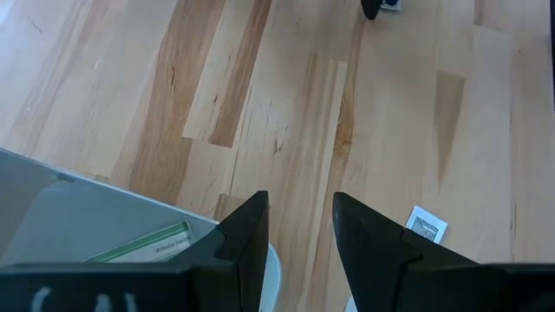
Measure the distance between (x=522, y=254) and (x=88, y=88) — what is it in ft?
1.35

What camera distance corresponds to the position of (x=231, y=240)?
6.7cm

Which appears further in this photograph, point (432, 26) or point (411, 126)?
point (432, 26)

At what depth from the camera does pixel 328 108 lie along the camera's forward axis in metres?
0.26

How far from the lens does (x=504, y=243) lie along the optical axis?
25.1 cm

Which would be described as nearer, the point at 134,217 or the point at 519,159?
the point at 134,217

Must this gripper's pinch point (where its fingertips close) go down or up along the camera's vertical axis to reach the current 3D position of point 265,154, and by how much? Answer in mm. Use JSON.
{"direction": "up", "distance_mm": 22}

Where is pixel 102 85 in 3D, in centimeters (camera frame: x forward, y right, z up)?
(24.2, -15.3, 6.3)

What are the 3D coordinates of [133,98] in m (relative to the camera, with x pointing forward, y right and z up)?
(0.242, -0.127, 0.052)

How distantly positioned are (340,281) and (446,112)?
0.629 ft

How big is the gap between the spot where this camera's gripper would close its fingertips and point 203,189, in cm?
14.2

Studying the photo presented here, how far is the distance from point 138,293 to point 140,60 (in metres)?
0.26

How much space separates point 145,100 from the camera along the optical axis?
0.798 feet

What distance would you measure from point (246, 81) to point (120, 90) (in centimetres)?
11.0

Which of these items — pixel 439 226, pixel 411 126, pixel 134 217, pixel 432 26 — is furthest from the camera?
pixel 432 26

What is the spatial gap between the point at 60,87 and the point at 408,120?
1.030ft

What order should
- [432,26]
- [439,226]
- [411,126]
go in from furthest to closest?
1. [432,26]
2. [411,126]
3. [439,226]

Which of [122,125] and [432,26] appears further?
[432,26]

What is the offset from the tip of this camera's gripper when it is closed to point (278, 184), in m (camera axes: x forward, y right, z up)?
(0.130, -0.011, -0.003)

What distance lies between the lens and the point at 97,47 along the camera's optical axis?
9.82 inches

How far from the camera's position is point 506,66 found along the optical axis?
298 mm

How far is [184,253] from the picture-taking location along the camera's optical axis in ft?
0.20

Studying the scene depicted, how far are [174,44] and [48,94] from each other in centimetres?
11.3

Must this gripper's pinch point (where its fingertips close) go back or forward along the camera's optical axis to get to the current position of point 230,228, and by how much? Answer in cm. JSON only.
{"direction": "back", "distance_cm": 3.6}

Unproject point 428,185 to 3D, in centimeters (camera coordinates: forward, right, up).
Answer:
(25.5, 13.7, -2.5)

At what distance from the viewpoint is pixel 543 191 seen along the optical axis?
10.54 inches

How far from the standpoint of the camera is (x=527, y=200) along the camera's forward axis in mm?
264
